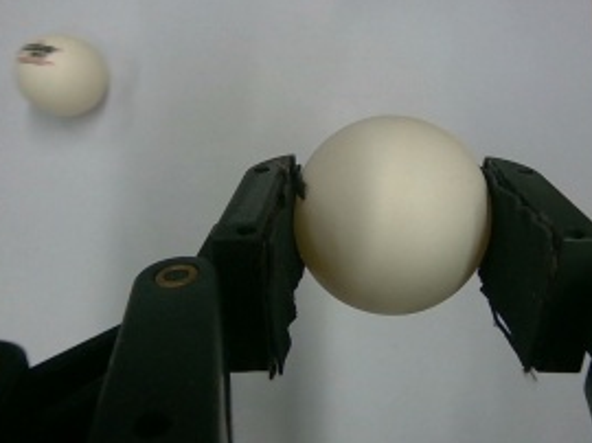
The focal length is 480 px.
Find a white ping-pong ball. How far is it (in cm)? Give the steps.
Position in the image: (62, 71)
Edge pixels: (62, 36), (62, 115)
Span in pixels = 115 − 36 = 79 px
Real span ≈ 3.8 cm
Distance = focal length × real span ÷ span in pixels = 480 × 3.8 ÷ 79 = 23.1 cm
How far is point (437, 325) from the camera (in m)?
0.229
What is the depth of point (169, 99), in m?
0.253
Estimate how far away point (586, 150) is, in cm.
24.5
